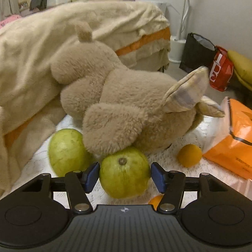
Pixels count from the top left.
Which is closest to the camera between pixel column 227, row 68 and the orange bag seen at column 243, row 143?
The orange bag seen at column 243, row 143.
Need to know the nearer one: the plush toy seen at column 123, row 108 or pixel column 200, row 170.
The plush toy seen at column 123, row 108.
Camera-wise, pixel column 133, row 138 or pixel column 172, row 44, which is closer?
Pixel column 133, row 138.
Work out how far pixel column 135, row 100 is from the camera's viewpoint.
140mm.
